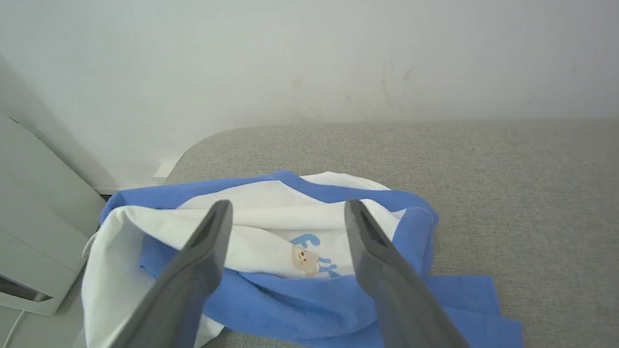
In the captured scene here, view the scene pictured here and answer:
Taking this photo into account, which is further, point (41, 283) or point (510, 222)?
point (41, 283)

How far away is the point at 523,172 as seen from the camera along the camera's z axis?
289 millimetres

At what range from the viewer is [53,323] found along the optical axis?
65.7 cm

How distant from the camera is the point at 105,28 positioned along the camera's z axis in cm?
46.4

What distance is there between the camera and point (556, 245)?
225 mm

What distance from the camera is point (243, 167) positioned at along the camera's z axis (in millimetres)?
368

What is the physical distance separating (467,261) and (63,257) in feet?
2.803

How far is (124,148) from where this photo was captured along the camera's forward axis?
716mm

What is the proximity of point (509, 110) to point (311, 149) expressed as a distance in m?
0.335

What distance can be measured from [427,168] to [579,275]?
0.148 metres

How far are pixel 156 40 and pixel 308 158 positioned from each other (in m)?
0.354

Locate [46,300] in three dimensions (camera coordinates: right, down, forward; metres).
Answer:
(-0.630, 0.304, 0.644)

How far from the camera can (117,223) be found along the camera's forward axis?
0.167m

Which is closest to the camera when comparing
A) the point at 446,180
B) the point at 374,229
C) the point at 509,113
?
the point at 374,229

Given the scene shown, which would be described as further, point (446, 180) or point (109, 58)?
point (109, 58)

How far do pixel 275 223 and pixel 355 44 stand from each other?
31.9 cm

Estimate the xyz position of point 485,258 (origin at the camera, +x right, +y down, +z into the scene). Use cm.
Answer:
(13.6, 6.6, 22.7)

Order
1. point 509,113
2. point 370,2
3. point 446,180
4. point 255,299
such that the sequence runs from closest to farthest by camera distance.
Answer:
point 255,299
point 446,180
point 370,2
point 509,113

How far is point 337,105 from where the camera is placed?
1.678 ft

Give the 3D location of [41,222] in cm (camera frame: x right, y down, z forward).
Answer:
(-60.6, 11.1, 61.0)

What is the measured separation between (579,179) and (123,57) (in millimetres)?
681

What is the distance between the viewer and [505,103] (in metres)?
0.453

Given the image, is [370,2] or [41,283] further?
[41,283]
